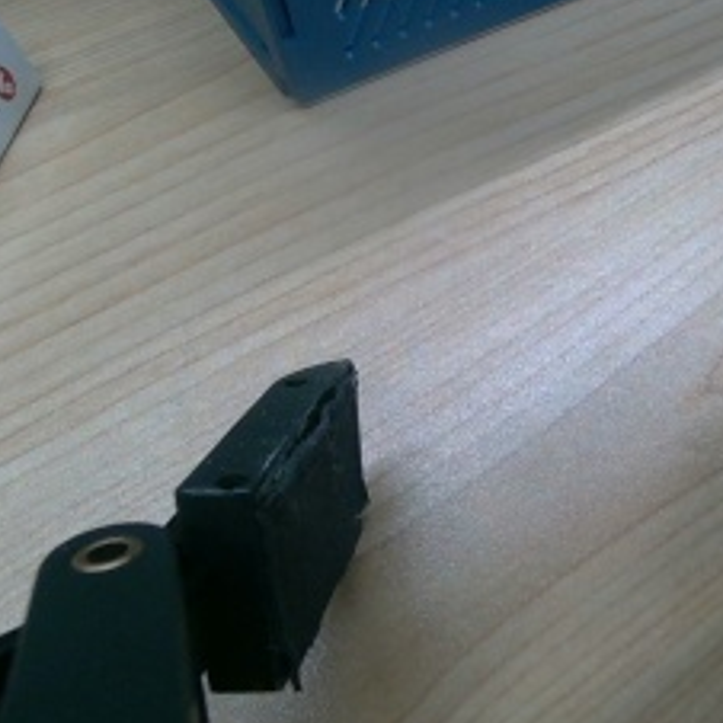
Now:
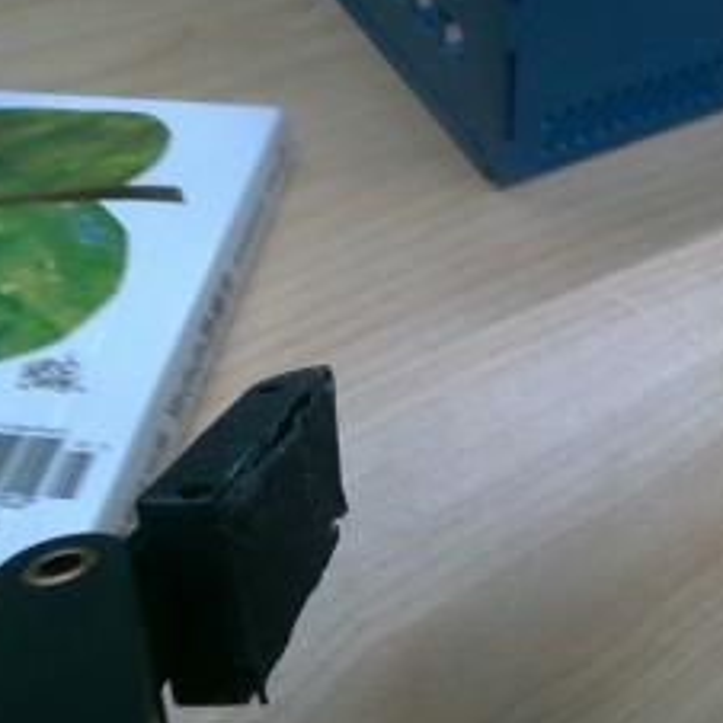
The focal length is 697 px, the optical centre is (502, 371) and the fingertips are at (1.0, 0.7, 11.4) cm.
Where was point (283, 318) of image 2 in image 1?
out of view
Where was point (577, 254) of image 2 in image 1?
[393, 183]
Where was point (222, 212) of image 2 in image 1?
out of view
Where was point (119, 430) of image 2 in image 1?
out of view
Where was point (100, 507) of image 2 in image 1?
out of view
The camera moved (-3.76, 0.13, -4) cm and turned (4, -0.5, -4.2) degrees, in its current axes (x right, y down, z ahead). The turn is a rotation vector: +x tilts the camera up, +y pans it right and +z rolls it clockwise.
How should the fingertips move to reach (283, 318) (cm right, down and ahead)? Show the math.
Same point in image 1: out of view, so can't triangulate
Depth by eye: about 16.7 cm
Right of the camera = (x - centre x) * depth / focal length = (283 - 502) * 16.7 / 697 = -5.2 cm
Down from the camera = (y - centre y) * depth / focal length = (318 - 371) * 16.7 / 697 = -1.3 cm
Offset = (right, down, depth) - fingertips = (-5.2, -1.3, 16.7) - (1.0, 0.7, 11.4) = (-6.2, -2.0, 5.3) cm
Between the fingers? no
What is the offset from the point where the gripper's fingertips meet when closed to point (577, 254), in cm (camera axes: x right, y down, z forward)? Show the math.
Same point in image 1: (393, 183)
Lens distortion: small
Without the rotation = (393, 183) rotated by (-4, 0.5, 4.2) degrees = (413, 227)
Shift in x = 413 - 577 = -164 px
Pixels from centre = 413 - 502 = -89 px
Depth = (focal length * move right - pixels from centre * move ahead) / shift = (697 * (-3.76) - (-89) * (-4)) / (-164) = (-2620.72 - 356) / (-164) = -2976.72 / (-164) = 18.2 cm
Right of the camera = (x - centre x) * depth / focal length = (577 - 502) * 18.2 / 697 = 2.0 cm
Down from the camera = (y - centre y) * depth / focal length = (254 - 371) * 18.2 / 697 = -3.1 cm
Offset = (right, down, depth) - fingertips = (2.0, -3.1, 18.2) - (1.0, 0.7, 11.4) = (1.0, -3.8, 6.8) cm
Between the fingers? no
